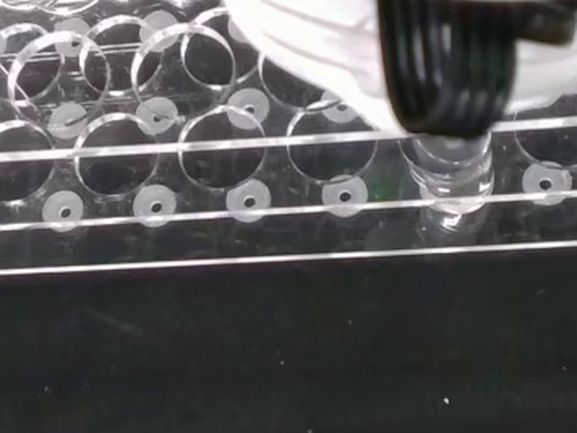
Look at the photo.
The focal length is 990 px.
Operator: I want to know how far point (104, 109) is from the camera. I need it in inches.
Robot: Estimated at 10.2 in.
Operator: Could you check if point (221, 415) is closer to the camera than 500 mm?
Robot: Yes
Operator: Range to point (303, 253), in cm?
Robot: Around 24.6 cm.
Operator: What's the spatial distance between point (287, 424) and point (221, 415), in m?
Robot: About 0.016 m, straight-line.
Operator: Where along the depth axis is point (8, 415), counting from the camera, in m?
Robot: It's 0.241 m away.
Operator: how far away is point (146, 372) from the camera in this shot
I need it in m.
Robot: Close to 0.241 m.
